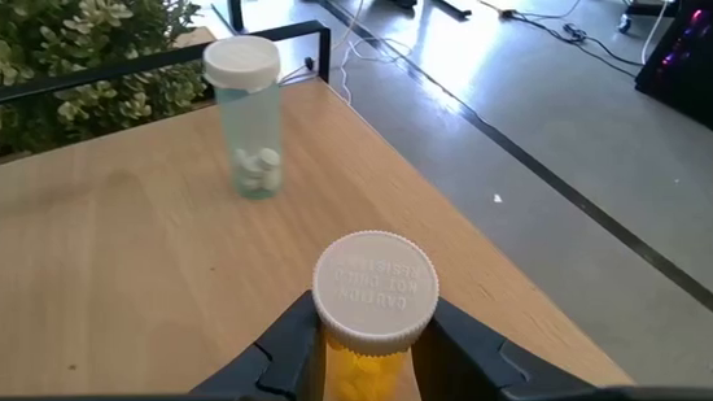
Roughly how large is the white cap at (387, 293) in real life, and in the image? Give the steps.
Actual size ~ 2.5 cm
Edge pixels: (313, 293), (437, 293)
Size in pixels = 437 - 313 = 124 px
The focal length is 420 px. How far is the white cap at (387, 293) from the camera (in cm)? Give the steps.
Distance from the camera = focal length * actual size / size in pixels = 420 * 2.5 / 124 = 8.5 cm
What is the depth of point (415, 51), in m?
2.305
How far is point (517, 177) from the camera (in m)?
1.695
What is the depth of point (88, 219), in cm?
17.2
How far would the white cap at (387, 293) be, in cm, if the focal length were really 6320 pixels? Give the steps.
Distance from the camera = focal length * actual size / size in pixels = 6320 * 2.5 / 124 = 127.4 cm
